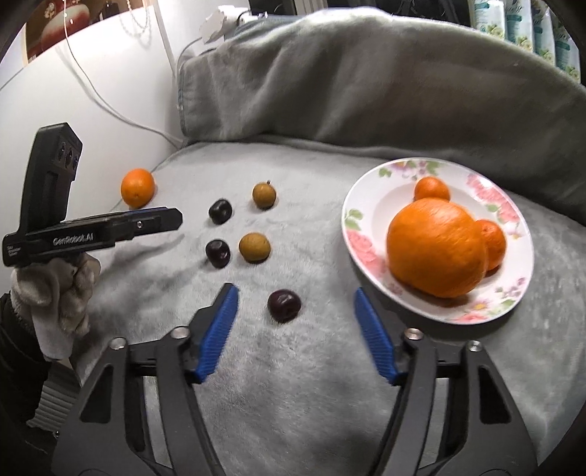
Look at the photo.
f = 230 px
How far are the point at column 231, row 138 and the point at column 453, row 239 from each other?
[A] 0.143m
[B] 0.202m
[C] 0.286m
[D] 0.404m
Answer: [D] 0.404m
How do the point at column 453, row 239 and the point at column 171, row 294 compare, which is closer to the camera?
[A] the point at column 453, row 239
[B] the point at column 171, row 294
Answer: [A] the point at column 453, row 239
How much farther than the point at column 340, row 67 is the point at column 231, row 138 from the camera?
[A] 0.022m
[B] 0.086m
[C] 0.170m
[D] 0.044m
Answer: [C] 0.170m
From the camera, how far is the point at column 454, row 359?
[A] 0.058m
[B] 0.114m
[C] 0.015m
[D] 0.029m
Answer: [A] 0.058m
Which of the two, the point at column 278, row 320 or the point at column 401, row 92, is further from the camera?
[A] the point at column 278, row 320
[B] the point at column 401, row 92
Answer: [B] the point at column 401, row 92
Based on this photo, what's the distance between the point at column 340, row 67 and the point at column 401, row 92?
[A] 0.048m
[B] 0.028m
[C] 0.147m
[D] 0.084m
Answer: [D] 0.084m
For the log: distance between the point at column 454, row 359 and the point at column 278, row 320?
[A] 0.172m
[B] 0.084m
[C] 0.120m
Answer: [C] 0.120m
